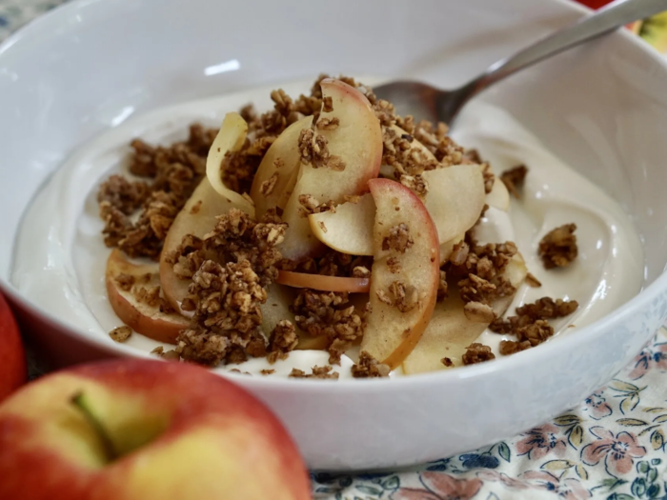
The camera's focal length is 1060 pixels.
The depth of the toasted oats seen at [558, 247] is 33.5 cm.
As far as I can tell, the apple slice with red skin seen at [411, 272] is 29.6 cm from the camera.
The apple stem seen at [95, 426] appears at a camera distance of 21.5 cm.
